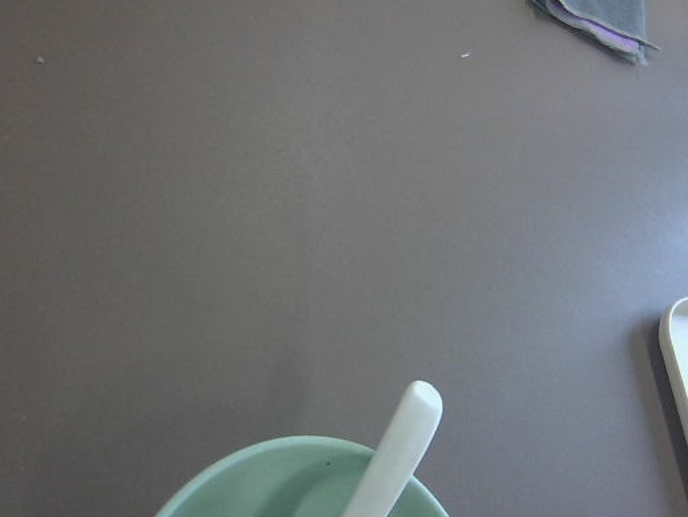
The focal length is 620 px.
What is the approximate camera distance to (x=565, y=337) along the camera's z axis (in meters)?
0.385

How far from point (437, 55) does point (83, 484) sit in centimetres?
37.0

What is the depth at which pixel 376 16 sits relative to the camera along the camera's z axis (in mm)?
464

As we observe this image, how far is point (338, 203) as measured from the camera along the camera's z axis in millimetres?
372

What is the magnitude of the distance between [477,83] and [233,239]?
0.794 feet

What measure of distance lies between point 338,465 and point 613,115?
0.414 meters

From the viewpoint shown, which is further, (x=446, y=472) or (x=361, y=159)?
(x=361, y=159)

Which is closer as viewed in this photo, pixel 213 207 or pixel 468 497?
pixel 468 497

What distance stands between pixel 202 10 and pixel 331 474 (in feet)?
1.018

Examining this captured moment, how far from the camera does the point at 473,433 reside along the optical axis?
332 mm

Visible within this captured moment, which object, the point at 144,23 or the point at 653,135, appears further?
the point at 653,135

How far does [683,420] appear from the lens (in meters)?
0.387

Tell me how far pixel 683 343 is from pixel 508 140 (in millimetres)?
184

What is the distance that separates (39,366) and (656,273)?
0.397 meters

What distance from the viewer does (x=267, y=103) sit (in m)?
0.388

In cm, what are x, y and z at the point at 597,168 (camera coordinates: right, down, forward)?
(19.4, -6.9, 47.3)

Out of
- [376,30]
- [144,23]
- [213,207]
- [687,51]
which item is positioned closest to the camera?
[213,207]

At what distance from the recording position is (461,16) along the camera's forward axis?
1.643ft

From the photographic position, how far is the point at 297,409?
1.001 ft

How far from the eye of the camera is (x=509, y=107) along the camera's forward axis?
47.0 centimetres

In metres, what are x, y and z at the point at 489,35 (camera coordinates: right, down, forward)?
(0.118, -0.181, 0.503)

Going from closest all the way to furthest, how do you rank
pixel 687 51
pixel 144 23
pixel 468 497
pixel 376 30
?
1. pixel 468 497
2. pixel 144 23
3. pixel 376 30
4. pixel 687 51

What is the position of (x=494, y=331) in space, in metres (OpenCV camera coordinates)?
(0.090, 0.044, 0.368)
